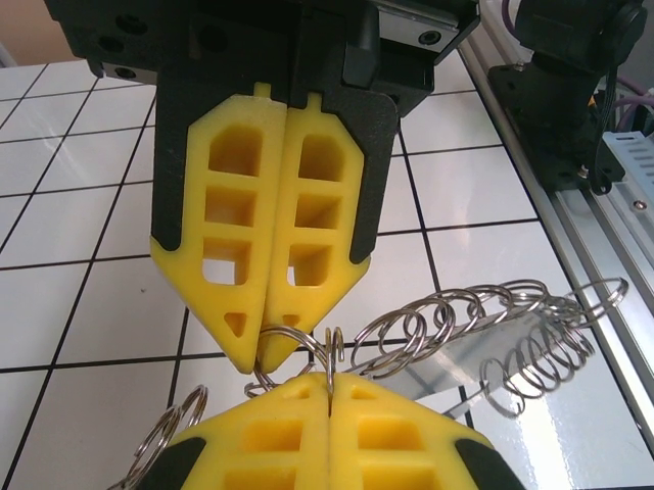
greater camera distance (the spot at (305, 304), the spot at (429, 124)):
the spot at (429, 124)
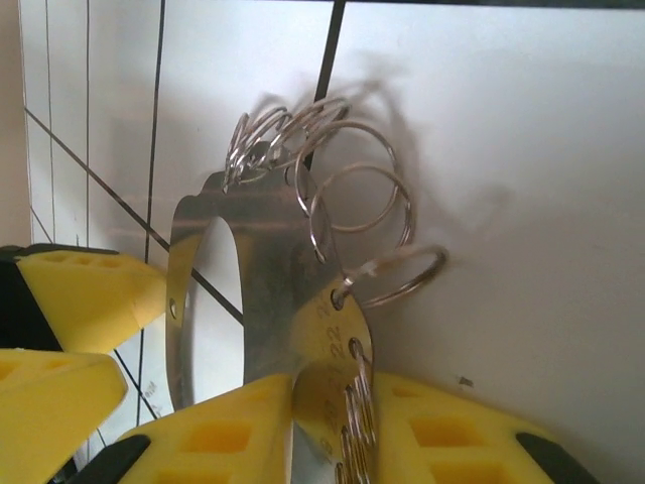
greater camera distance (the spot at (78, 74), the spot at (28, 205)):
the spot at (28, 205)
